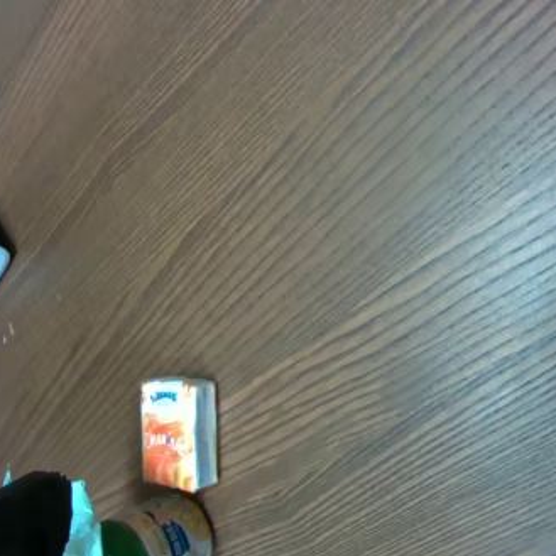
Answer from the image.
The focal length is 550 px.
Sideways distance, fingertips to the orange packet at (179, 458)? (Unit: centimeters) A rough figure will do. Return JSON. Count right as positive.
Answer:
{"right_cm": -11}
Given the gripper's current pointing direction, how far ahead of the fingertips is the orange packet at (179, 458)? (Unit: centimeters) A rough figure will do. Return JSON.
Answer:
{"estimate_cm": 23}
